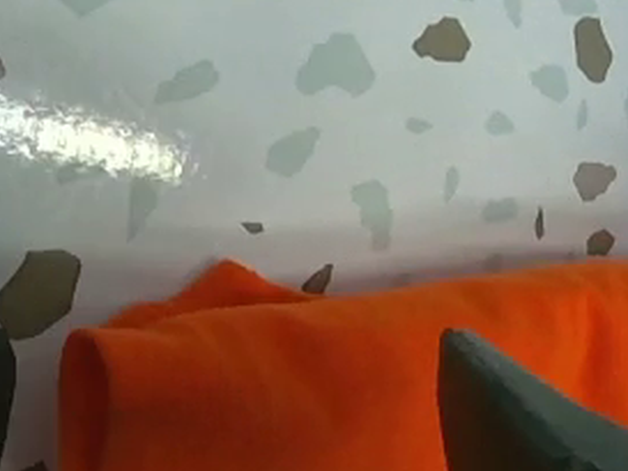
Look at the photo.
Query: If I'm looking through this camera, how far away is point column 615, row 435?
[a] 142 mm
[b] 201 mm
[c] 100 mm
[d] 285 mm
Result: c
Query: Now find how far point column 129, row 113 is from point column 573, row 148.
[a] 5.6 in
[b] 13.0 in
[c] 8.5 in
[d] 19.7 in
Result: a
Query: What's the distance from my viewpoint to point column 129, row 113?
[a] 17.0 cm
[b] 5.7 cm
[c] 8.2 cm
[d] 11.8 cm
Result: a
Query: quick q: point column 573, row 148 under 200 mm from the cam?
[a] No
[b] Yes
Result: a
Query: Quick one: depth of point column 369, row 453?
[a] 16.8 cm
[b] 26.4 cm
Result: a
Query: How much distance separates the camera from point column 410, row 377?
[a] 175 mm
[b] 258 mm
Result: a
